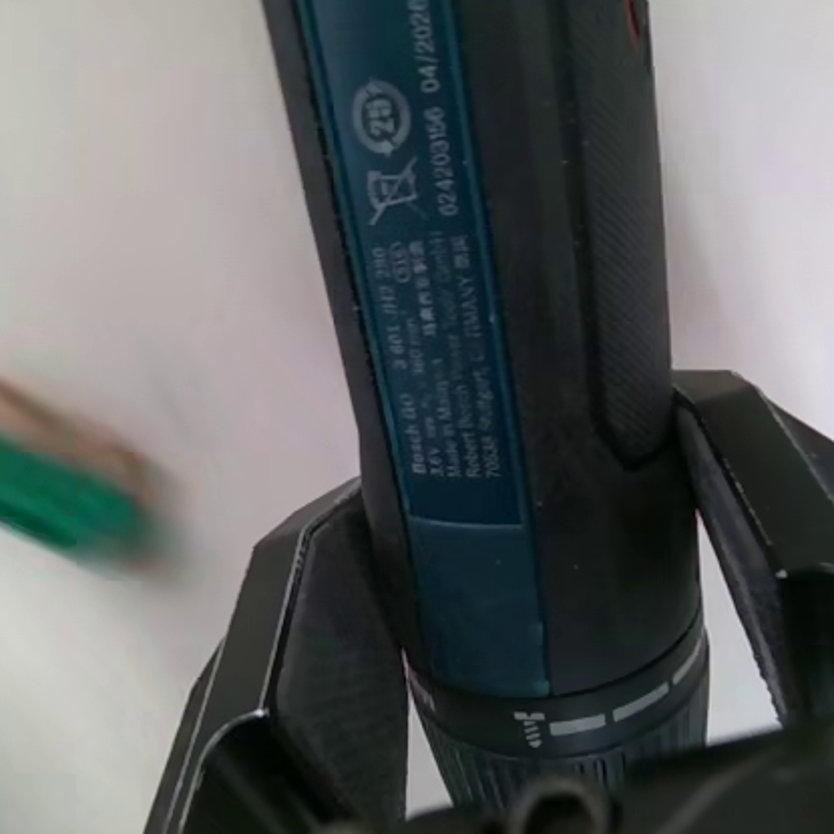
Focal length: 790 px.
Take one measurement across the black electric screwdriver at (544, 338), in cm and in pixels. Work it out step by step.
Real size: about 3.0 cm
Opposite edges: (349, 375), (665, 316)
Size in pixels = sqrt((665 - 349)^2 + (375 - 316)^2) = 321 px
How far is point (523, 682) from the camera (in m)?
0.079
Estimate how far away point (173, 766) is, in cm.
6.2
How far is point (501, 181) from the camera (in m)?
0.062
